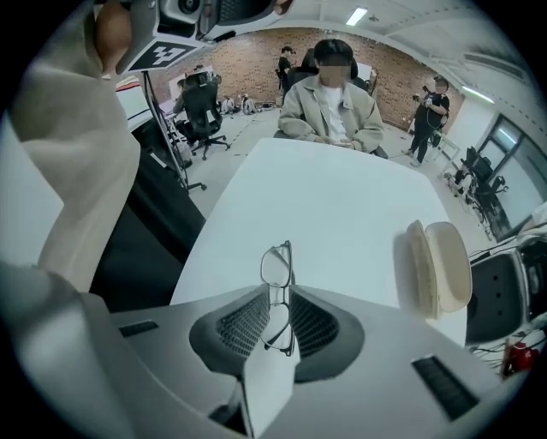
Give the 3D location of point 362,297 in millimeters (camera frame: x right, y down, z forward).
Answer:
(122, 107, 140)

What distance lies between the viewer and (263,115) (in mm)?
2540

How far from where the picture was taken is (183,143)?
6.524 feet

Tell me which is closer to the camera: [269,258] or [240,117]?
[269,258]

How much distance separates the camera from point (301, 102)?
0.536 meters

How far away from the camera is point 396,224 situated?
193mm

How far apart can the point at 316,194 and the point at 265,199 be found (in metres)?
0.097

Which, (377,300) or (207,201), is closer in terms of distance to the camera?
(377,300)

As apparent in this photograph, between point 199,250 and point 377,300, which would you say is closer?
point 377,300

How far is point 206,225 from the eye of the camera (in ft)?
0.698

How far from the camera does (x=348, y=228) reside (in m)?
0.196

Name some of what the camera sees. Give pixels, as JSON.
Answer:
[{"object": "brick wall", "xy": [246, 59]}, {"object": "glasses", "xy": [276, 263]}]

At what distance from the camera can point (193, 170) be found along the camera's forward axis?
155.9cm

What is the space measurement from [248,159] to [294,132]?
0.435 meters

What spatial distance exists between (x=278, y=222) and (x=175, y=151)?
1.223 metres

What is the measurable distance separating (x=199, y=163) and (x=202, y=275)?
6.451 ft

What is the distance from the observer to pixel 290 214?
0.216m

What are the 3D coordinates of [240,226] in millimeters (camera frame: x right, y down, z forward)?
(-55, 12, 209)
